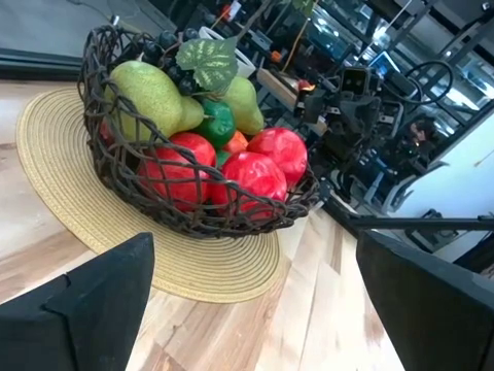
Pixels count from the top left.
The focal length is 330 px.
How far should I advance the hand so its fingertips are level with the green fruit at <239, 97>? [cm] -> The green fruit at <239, 97> lies ahead of the gripper tips, along the gripper axis, by 37.9 centimeters.
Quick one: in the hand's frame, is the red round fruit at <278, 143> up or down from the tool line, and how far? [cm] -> The up/down offset of the red round fruit at <278, 143> from the tool axis, in the gripper's frame, is 3.3 centimeters down.
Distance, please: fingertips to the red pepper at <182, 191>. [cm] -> The gap between the jaw tips and the red pepper at <182, 191> is about 19.8 centimeters.
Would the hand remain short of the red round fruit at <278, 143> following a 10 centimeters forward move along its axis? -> yep
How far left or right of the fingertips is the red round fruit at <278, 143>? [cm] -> The left-right offset of the red round fruit at <278, 143> with respect to the end effector is 5.4 centimeters to the right.
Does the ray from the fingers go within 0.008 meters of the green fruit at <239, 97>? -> nope
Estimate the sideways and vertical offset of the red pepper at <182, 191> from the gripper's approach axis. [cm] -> The in-plane displacement from the gripper axis to the red pepper at <182, 191> amounts to 4.9 centimeters to the left and 4.9 centimeters down.
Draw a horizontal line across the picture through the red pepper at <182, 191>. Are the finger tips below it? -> Yep.
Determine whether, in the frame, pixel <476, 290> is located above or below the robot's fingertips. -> Pixel <476, 290> appears below the robot's fingertips in the frame.
